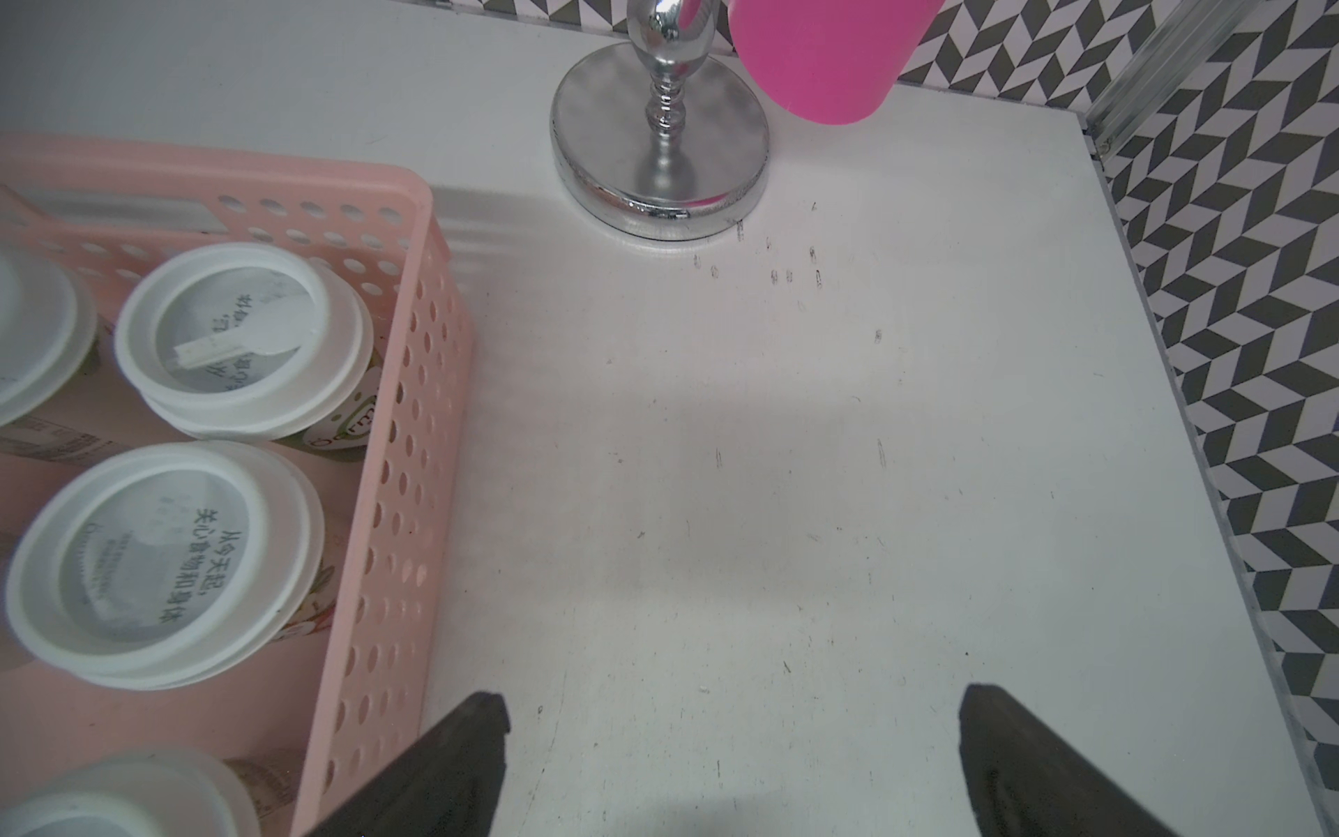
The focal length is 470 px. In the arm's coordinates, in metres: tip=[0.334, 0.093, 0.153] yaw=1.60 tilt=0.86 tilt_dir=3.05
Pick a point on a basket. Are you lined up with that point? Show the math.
Basket: at (341, 213)
Where the gripper would land if lowered straight down: (670, 670)
Offset right in the image ≈ -0.148 m
Offset up in the image ≈ 0.164 m
Image right, in the arm's axes = (cos(yaw), sin(yaw)) = (cos(1.60), sin(1.60)) = (-0.029, 1.000)
Image up, in the arm's axes = (-sin(yaw), cos(yaw)) = (-1.000, -0.029)
Move = offset right × image right + offset up × image up = -0.148 × (-0.029, 1.000) + 0.164 × (-1.000, -0.029) = (-0.160, -0.153) m
Goal = tip + move = (0.334, 0.093) + (-0.160, -0.153) = (0.174, -0.060) m
Length of the move = √((-0.160)² + (-0.153)²) = 0.221 m
Lined up (within 0.02 m)? 0.221 ≥ 0.02, so no
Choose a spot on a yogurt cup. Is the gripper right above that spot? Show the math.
Yogurt cup: at (178, 559)
Where the gripper would land if lowered straight down: (670, 670)
Offset right in the image ≈ -0.167 m
Offset up in the image ≈ 0.034 m
Image right, in the arm's axes = (cos(yaw), sin(yaw)) = (cos(1.60), sin(1.60)) = (-0.029, 1.000)
Image up, in the arm's axes = (-sin(yaw), cos(yaw)) = (-1.000, -0.029)
Move = offset right × image right + offset up × image up = -0.167 × (-0.029, 1.000) + 0.034 × (-1.000, -0.029) = (-0.029, -0.168) m
Goal = tip + move = (0.334, 0.093) + (-0.029, -0.168) = (0.305, -0.075) m
Length of the move = √((-0.029)² + (-0.168)²) = 0.170 m
Lined up (within 0.02 m)? 0.170 ≥ 0.02, so no
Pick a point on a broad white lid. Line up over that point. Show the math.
Broad white lid: at (248, 399)
Where the gripper would land if lowered straight down: (670, 670)
Offset right in the image ≈ -0.153 m
Offset up in the image ≈ 0.081 m
Image right, in the arm's axes = (cos(yaw), sin(yaw)) = (cos(1.60), sin(1.60)) = (-0.029, 1.000)
Image up, in the arm's axes = (-sin(yaw), cos(yaw)) = (-1.000, -0.029)
Move = offset right × image right + offset up × image up = -0.153 × (-0.029, 1.000) + 0.081 × (-1.000, -0.029) = (-0.077, -0.155) m
Goal = tip + move = (0.334, 0.093) + (-0.077, -0.155) = (0.257, -0.062) m
Length of the move = √((-0.077)² + (-0.155)²) = 0.173 m
Lined up before moving (within 0.02 m)? 0.173 ≥ 0.02, so no
